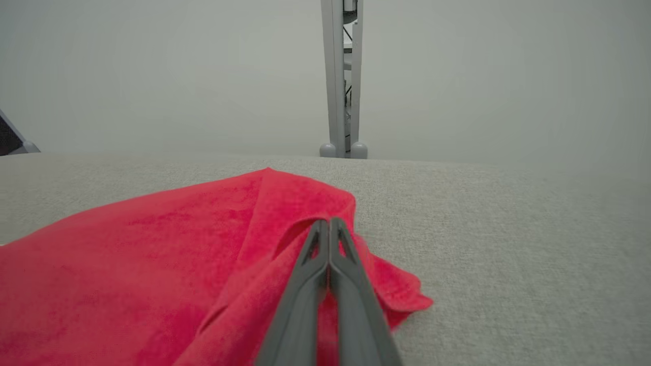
- Say the depth of pixel (481, 67). Use inches.
- Around 17.4 inches
- Depth of pixel (185, 144) from the viewer? Use inches.
- Around 25.8 inches
- Between pixel (172, 145) and pixel (364, 133), which is further from where the shot was taken?
- Pixel (172, 145)
- What's the depth of pixel (225, 166) in this frame? Use inches.
- Around 11.6 inches
- Which sits further from the lens, pixel (425, 82) or pixel (208, 103)?
- Pixel (208, 103)
- Measure the straight-line distance from pixel (225, 166) to pixel (425, 82). Use inches.
- Around 15.9 inches
